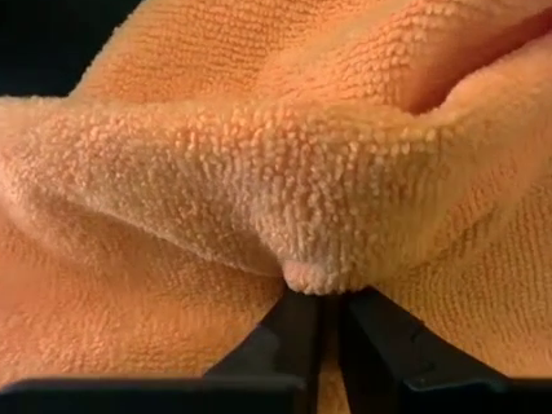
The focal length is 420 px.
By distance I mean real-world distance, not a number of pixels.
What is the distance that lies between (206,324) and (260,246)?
0.99 inches

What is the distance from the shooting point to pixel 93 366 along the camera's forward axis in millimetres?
99

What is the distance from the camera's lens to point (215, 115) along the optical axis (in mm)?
84

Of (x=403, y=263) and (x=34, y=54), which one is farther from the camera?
(x=34, y=54)

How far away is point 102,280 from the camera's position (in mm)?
107

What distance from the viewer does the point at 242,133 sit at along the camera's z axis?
82 mm

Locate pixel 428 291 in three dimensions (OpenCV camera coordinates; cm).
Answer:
(3.7, 2.1, 10.0)

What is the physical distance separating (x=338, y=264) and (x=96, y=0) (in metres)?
0.106

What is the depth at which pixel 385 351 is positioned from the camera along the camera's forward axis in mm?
64

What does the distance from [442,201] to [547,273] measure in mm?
36

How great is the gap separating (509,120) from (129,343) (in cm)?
9.9

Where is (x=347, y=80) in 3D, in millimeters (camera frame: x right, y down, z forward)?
(15, -27, 90)

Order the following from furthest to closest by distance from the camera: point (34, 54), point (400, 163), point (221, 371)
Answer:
point (34, 54)
point (400, 163)
point (221, 371)

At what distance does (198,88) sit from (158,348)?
0.210 feet

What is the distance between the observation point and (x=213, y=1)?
0.104 m

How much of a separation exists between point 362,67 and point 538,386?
0.070m

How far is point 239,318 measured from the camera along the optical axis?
0.336ft

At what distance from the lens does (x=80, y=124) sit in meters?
0.090

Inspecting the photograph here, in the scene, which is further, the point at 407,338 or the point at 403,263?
the point at 403,263

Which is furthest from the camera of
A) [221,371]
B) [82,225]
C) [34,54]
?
[34,54]

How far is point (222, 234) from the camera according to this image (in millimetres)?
95

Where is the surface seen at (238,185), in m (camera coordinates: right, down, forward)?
(-0.008, -0.004, 0.086)
